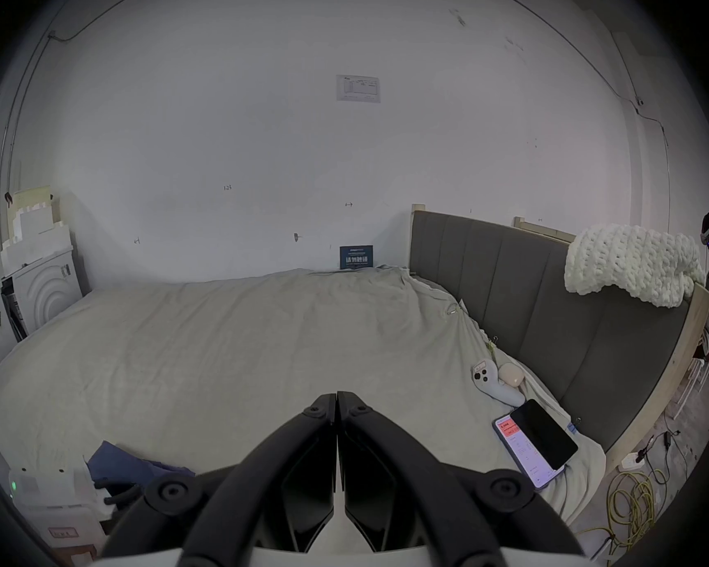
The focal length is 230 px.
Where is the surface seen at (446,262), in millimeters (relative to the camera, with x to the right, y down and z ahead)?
(337, -79, 812)

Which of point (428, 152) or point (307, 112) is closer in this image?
point (307, 112)

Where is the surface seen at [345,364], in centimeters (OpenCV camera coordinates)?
(-1.9, 18.2, 50.4)

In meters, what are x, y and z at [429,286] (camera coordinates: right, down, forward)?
(0.286, 0.010, 0.861)

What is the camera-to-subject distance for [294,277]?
106.7cm

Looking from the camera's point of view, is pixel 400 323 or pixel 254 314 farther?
pixel 254 314

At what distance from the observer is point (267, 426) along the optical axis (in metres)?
0.342

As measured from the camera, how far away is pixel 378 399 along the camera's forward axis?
0.409m

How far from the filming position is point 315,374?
47.4 cm

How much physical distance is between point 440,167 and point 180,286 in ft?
5.045

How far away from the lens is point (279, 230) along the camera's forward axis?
113.3 cm

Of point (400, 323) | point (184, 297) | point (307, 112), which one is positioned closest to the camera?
point (400, 323)

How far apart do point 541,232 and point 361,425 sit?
5.592ft

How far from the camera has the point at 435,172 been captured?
3.839ft

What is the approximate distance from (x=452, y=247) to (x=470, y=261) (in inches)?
4.81

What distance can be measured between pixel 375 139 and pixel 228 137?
2.449ft

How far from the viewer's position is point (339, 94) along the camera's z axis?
94.2 cm

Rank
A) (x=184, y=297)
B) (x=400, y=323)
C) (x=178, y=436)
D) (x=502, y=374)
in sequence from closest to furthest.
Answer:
(x=178, y=436) → (x=502, y=374) → (x=400, y=323) → (x=184, y=297)

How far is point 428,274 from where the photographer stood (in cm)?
95.3

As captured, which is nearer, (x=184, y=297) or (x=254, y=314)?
(x=254, y=314)

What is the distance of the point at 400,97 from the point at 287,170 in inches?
28.89

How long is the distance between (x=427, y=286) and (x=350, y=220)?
1.810ft

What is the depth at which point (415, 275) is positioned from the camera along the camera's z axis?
1.039 m
